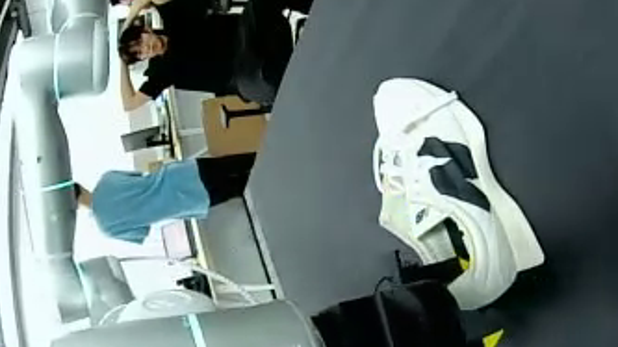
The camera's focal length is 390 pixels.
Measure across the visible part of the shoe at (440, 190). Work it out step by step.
Real span ≈ 13.0 cm
Edge pixels: (380, 220), (489, 167)
Span in pixels = √((489 − 380)² + (220 − 167)²) = 121 px
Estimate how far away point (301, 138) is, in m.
0.805
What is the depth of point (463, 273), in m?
0.352
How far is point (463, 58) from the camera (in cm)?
39.0
